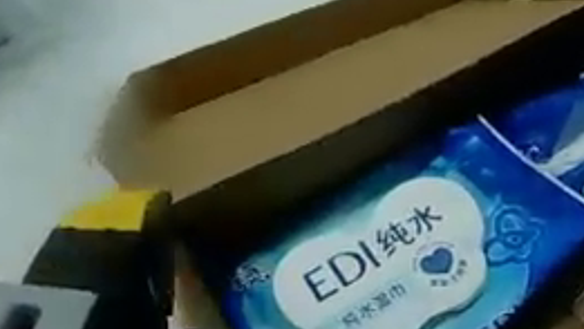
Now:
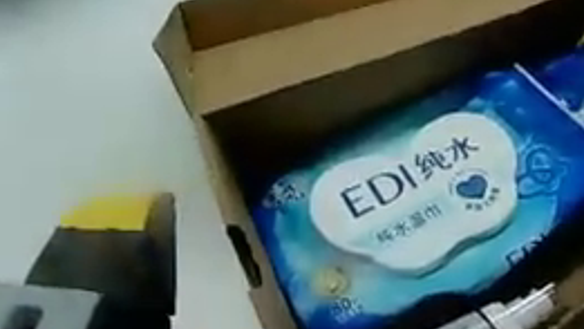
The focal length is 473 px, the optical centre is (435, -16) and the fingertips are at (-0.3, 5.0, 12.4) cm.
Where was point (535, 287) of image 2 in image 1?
out of view
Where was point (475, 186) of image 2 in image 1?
[440, 261]
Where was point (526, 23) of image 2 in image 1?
[490, 66]
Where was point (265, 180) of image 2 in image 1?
[228, 264]
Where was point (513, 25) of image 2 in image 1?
[473, 76]
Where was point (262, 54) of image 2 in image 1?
[216, 127]
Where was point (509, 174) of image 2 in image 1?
[476, 243]
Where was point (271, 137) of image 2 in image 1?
[228, 223]
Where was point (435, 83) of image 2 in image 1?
[395, 144]
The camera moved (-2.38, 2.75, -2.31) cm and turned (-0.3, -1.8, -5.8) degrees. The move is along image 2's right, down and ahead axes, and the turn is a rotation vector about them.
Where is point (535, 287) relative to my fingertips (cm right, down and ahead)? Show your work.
In image 1: out of view, so can't triangulate
Estimated depth ≈ 20.0 cm
Right of the camera ≈ 5.1 cm
Down from the camera ≈ 15.4 cm
From the fingertips = (right, down, depth) − fingertips = (5.1, 15.4, 20.0) − (-0.3, 5.0, 12.4) = (5.4, 10.4, 7.6) cm
If I closed now, would that point be between the fingertips? no
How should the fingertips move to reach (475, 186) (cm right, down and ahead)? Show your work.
In image 1: (440, 261)
Lens distortion: too large to triangulate
Estimated depth ≈ 21.7 cm
Right of the camera ≈ 2.0 cm
Down from the camera ≈ 10.0 cm
From the fingertips = (right, down, depth) − fingertips = (2.0, 10.0, 21.7) − (-0.3, 5.0, 12.4) = (2.3, 5.0, 9.3) cm
If I closed now, would that point be between the fingertips? no
